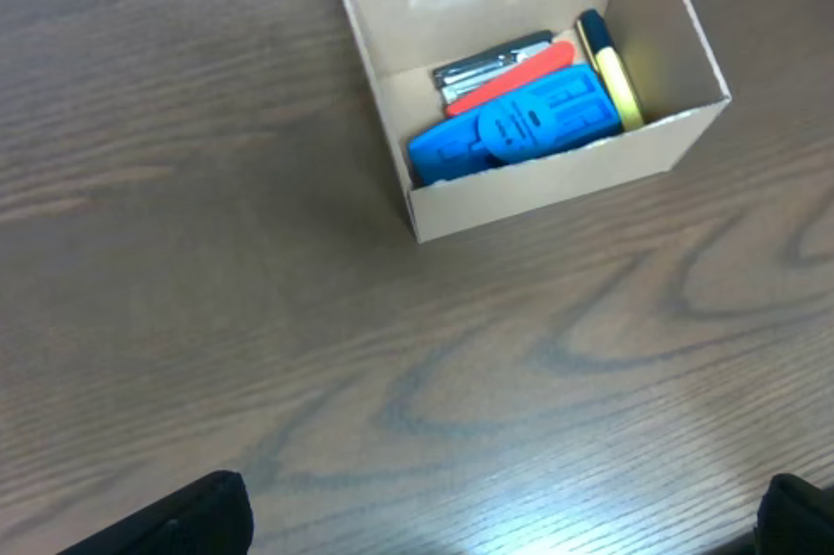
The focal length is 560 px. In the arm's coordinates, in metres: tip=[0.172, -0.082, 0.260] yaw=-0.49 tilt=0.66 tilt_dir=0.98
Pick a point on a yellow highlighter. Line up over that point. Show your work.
Yellow highlighter: at (594, 36)
Spot straight below the gripper: (465, 441)
Offset right in the image ≈ 0.087 m
Offset up in the image ≈ 0.285 m
Image right, in the arm's axes = (cos(yaw), sin(yaw)) = (cos(-0.49), sin(-0.49)) = (0.882, -0.471)
Image up, in the arm's axes = (-sin(yaw), cos(yaw)) = (0.471, 0.882)
Move = offset right * image right + offset up * image up = 0.087 * (0.882, -0.471) + 0.285 * (0.471, 0.882) = (0.211, 0.210) m
Goal = tip + move = (0.172, -0.082) + (0.211, 0.210) = (0.383, 0.128) m
Length of the move = sqrt(0.211^2 + 0.210^2) = 0.298 m
Lined up before the move (within 0.02 m)? 0.298 >= 0.02, so no
